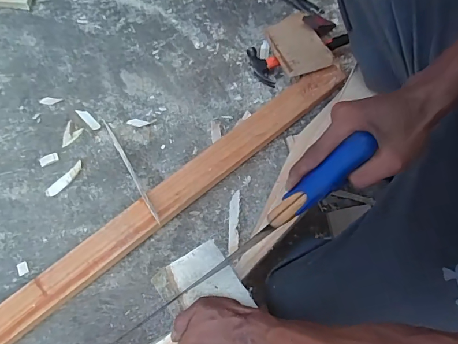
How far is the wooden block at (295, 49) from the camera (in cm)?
77.7
